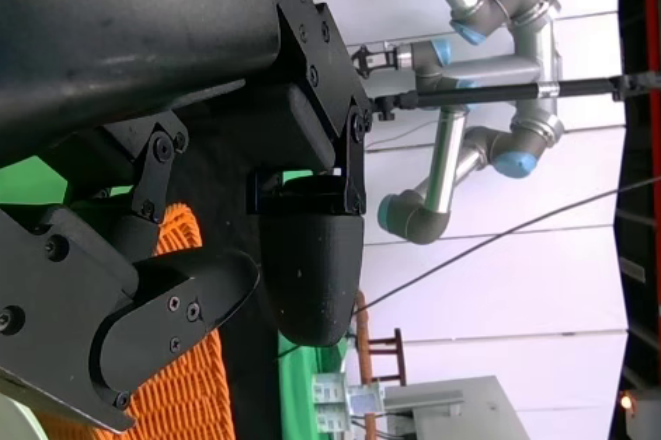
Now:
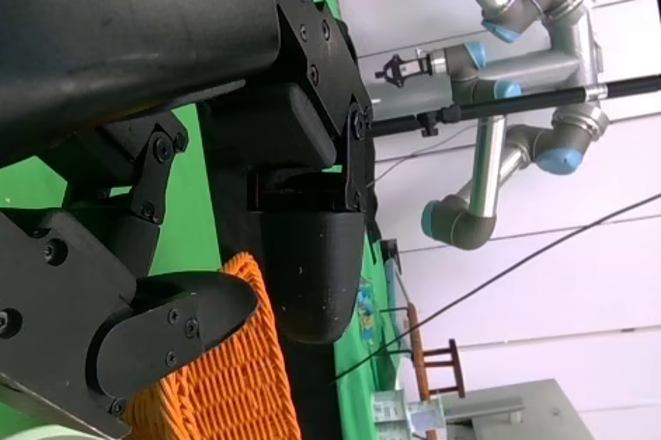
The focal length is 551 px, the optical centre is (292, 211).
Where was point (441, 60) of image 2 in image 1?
[407, 55]
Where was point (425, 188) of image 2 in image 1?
[384, 182]
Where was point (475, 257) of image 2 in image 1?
[425, 251]
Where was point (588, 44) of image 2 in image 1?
[550, 52]
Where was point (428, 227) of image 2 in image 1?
[384, 221]
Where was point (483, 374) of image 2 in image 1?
[428, 368]
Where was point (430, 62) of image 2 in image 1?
[396, 56]
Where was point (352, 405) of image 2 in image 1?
[293, 385]
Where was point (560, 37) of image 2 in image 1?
[524, 43]
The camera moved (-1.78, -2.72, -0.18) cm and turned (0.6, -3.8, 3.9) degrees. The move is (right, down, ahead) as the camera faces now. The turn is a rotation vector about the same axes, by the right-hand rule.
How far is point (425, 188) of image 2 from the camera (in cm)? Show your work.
In image 1: (384, 182)
Lens distortion: small
With the camera's turn undone = (384, 182) rotated by (-0.6, 3.8, -3.9) degrees = (420, 180)
Parallax in y = 180 - 188 = -8 px, too small to triangulate
Estimated depth ≈ 194.4 cm
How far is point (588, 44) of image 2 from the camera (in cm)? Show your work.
In image 1: (550, 52)
Lens distortion: small
With the camera's turn undone = (550, 52) rotated by (-0.6, 3.8, -3.9) degrees = (583, 34)
Parallax in y = 34 - 44 = -10 px
Pixels from centre = 34 - 211 = -177 px
Depth = (focal length × move down - pixels from centre × move ahead) / parallax = (551 × (-2.72) - (-177) × (-0.18)) / (-10) = (-1498.72 - 31.86) / (-10) = -1530.58 / (-10) = 153.1 cm
